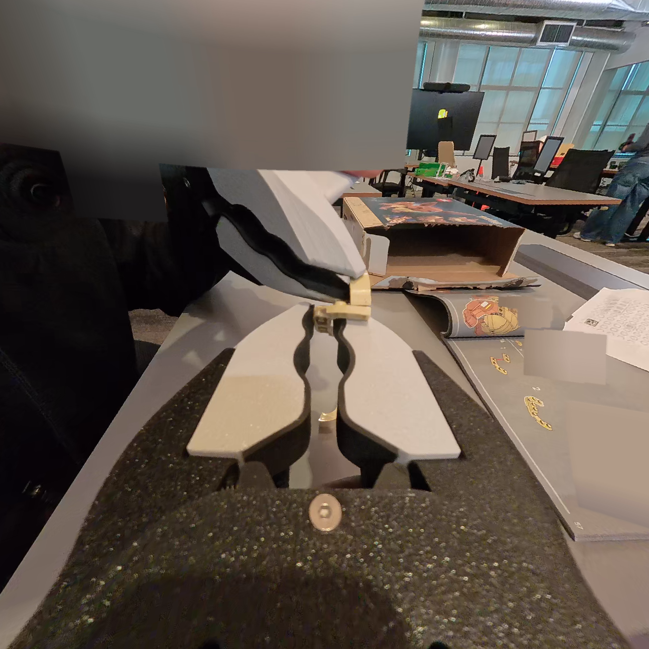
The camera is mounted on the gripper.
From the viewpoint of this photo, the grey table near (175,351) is 28.7 centimeters away.
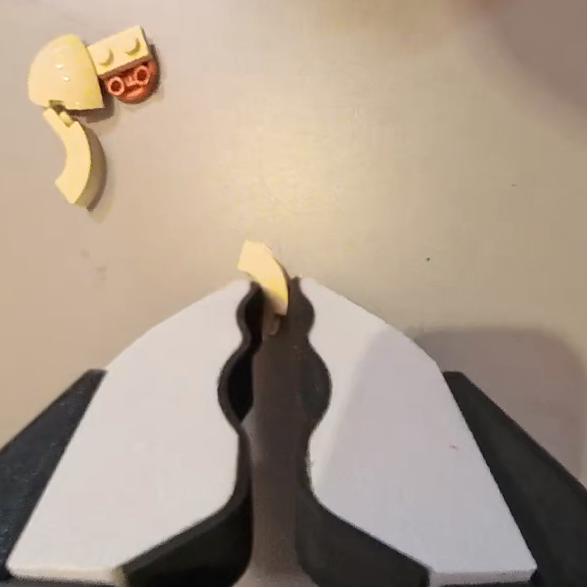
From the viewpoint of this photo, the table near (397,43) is 14.2 centimeters away.
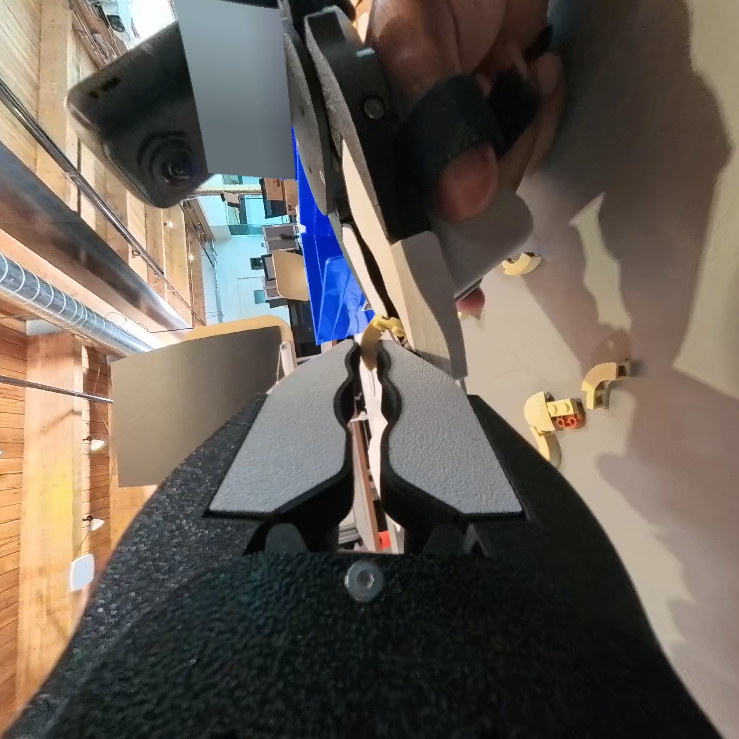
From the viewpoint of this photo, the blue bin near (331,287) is 32.2 centimeters away.
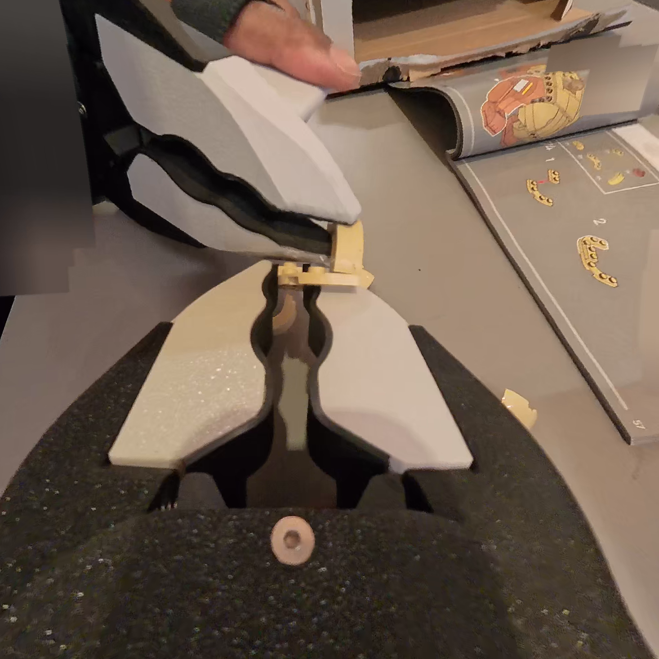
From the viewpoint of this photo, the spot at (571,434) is 16.5 centimeters away.
